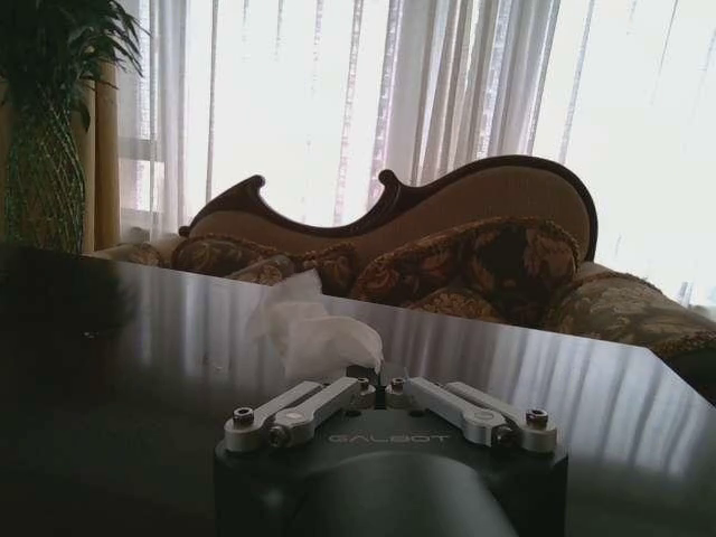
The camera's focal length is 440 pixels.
Q1. What's the z-distance of pixel x=550, y=35 from the camera, in metres? Number only.
A1. 2.03

Q2. How far is pixel x=209, y=233 from me, looking through this camera, in metres? Number only.
A2. 1.83

Q3. Measure pixel x=209, y=233 to pixel x=490, y=58, straight line. Use metres. Number only.
A3. 1.56

Q4. Tell me the depth offset from pixel x=523, y=180 to pixel x=180, y=53. Use metres. Number only.
A4. 0.78

Q5. Kindly provide the distance between pixel x=272, y=171 and pixel x=550, y=35. Use metres. Number only.
A5. 1.52

Q6. Camera-to-pixel x=490, y=58 range, in metres? Number only.
A6. 2.10

